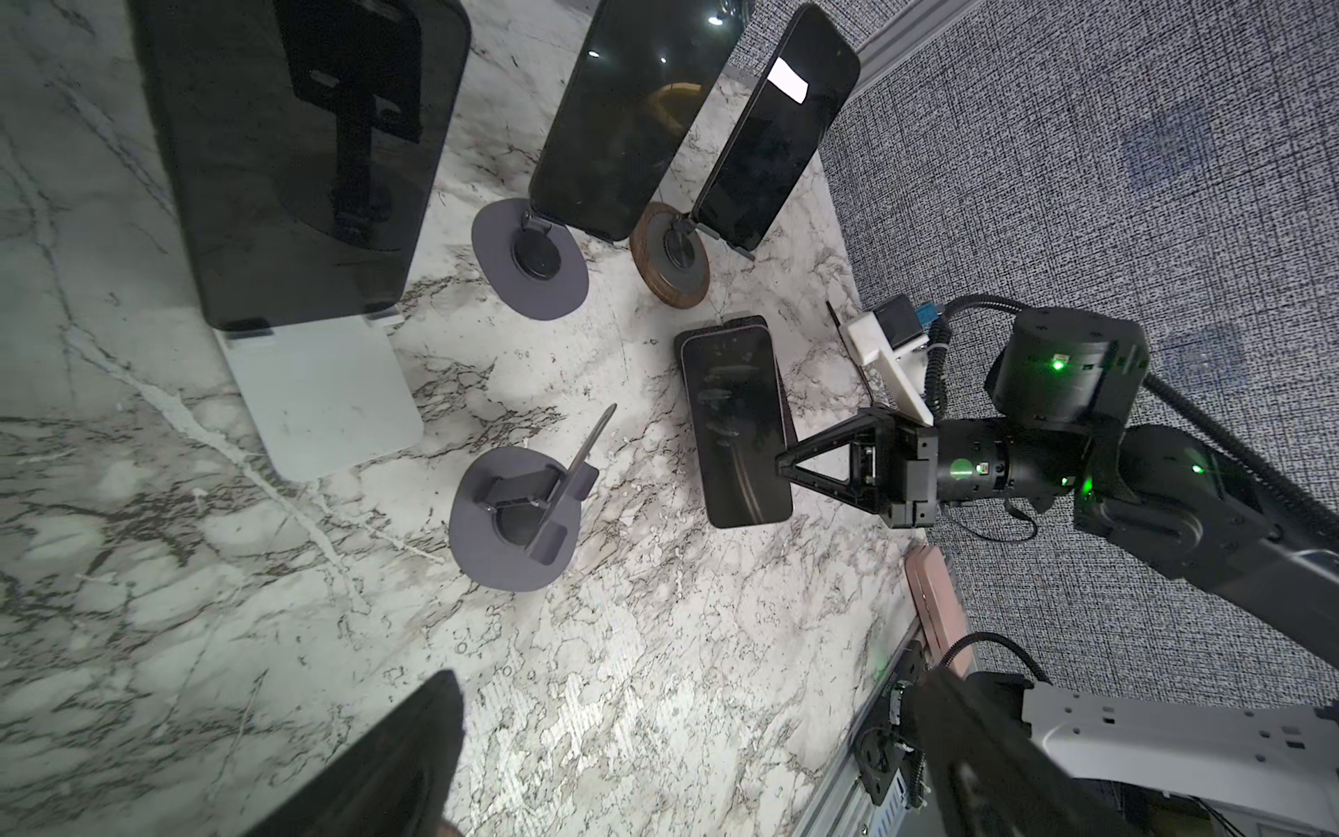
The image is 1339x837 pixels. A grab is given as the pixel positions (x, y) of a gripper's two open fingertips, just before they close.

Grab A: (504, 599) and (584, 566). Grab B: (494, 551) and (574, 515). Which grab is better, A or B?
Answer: B

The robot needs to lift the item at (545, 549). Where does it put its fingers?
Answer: [[473, 561], [598, 455]]

